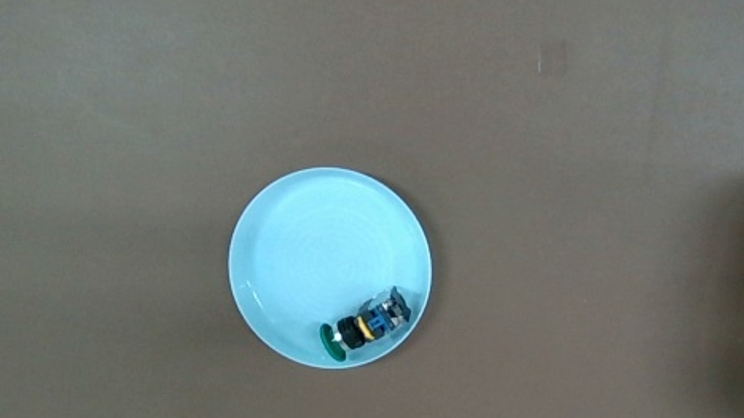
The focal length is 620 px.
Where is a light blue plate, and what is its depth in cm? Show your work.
Position in the image: (325, 238)
Edges: (230, 268), (430, 268)
Span in pixels = 430 - 230 = 200 px
Real span: about 18.5 cm
Distance = focal length * real span / span in pixels = 620 * 18.5 / 200 = 57.4 cm
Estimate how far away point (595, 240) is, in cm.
56.1
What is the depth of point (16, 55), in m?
0.558
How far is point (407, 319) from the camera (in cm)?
55.3
